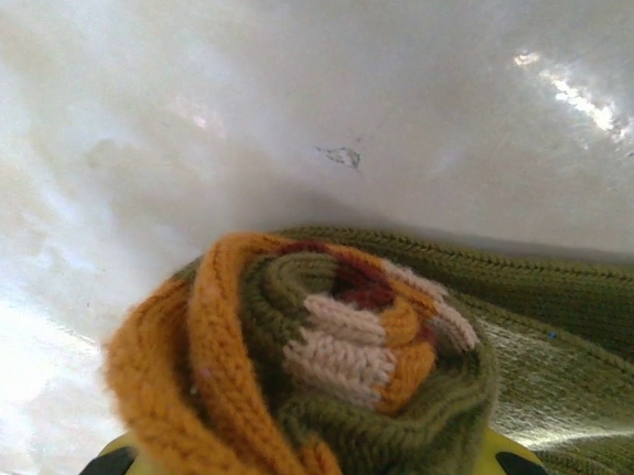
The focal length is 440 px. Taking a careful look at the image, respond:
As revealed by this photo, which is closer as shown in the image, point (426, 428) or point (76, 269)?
point (426, 428)

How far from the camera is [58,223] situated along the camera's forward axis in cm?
8.5

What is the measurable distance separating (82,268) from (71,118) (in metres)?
0.035

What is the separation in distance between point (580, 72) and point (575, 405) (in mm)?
68

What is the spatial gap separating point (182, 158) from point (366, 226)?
0.035 metres

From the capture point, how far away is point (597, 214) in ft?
0.248

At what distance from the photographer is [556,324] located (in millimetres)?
87

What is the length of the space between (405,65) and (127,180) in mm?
52

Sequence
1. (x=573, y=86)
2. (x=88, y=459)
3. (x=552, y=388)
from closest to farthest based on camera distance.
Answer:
1. (x=573, y=86)
2. (x=552, y=388)
3. (x=88, y=459)

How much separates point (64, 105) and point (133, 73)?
14 mm

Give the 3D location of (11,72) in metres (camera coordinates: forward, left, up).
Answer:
(0.068, 0.049, 0.026)

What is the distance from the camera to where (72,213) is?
0.084 m

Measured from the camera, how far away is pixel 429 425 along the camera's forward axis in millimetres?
65

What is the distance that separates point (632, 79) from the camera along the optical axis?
0.205 feet

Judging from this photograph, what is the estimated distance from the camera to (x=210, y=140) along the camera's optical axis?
73mm

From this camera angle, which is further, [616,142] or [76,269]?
[76,269]

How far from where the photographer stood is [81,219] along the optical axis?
85 mm

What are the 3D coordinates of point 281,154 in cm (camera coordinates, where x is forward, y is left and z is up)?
(7.3, 0.6, 1.4)

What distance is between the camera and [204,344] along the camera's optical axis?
60 millimetres

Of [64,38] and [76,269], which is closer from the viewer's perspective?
[64,38]

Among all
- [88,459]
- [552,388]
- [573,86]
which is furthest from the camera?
[88,459]

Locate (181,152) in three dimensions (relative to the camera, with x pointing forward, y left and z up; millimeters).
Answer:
(74, 23, 15)
